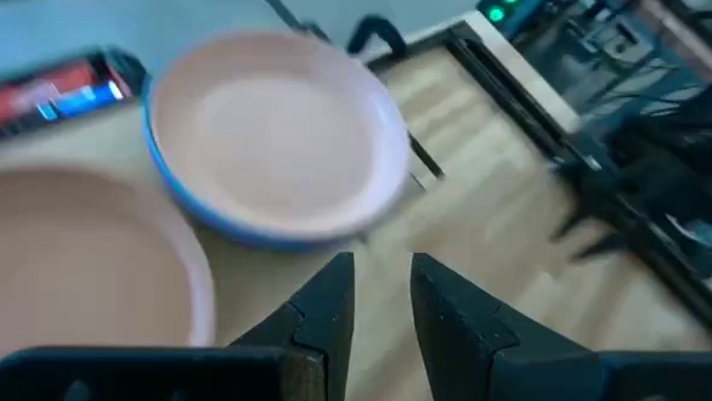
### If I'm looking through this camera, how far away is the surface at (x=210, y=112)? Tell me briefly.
From the lens, the surface at (x=210, y=112) is about 33.6 cm away.

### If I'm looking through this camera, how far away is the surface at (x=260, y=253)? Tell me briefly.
From the lens, the surface at (x=260, y=253) is about 45.1 cm away.

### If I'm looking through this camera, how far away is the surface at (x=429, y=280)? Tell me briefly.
From the lens, the surface at (x=429, y=280) is about 8.6 cm away.

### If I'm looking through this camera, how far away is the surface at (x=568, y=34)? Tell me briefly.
From the lens, the surface at (x=568, y=34) is about 241.5 cm away.

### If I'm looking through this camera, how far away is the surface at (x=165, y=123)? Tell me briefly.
From the lens, the surface at (x=165, y=123) is about 29.2 cm away.

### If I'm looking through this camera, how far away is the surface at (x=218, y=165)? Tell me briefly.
From the lens, the surface at (x=218, y=165) is about 31.7 cm away.

